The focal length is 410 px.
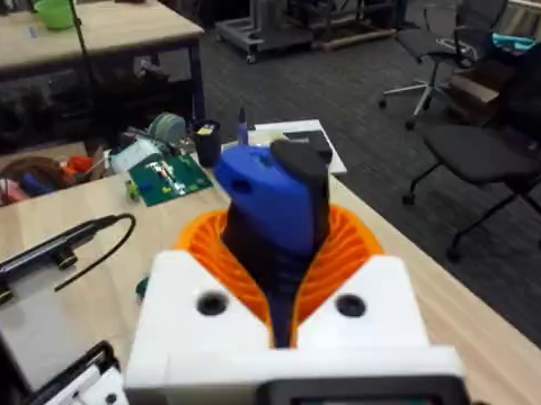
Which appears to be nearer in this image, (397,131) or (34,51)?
(34,51)

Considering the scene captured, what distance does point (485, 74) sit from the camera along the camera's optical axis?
119.59 inches

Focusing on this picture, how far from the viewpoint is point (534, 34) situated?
2661mm

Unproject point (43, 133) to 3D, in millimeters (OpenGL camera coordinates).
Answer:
(-1397, 427, -2525)

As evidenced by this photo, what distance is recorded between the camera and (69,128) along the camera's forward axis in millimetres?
2562

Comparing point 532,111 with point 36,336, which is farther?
point 532,111

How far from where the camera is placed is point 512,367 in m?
0.626

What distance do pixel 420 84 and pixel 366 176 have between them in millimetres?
1299

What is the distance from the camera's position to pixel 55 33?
7.365 feet

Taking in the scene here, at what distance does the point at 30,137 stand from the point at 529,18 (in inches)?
127.25

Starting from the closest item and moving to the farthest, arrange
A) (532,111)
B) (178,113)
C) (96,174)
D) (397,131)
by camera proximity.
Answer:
(96,174)
(532,111)
(178,113)
(397,131)

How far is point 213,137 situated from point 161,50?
58.86 inches

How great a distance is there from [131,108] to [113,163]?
4.400ft

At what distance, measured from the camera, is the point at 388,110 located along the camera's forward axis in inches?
126.28

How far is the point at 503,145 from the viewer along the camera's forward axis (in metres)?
1.949

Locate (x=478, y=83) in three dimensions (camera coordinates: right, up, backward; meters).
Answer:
(1.540, 0.883, -3.044)

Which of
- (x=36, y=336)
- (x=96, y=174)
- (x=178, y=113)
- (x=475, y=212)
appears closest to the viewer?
(x=36, y=336)

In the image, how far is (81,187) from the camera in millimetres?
983

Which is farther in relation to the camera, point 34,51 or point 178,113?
point 178,113

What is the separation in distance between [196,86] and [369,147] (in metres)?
1.204

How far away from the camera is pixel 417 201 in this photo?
231.8cm

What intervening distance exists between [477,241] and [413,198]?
401mm

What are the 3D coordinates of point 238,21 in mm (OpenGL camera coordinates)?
(-357, 2012, -4547)
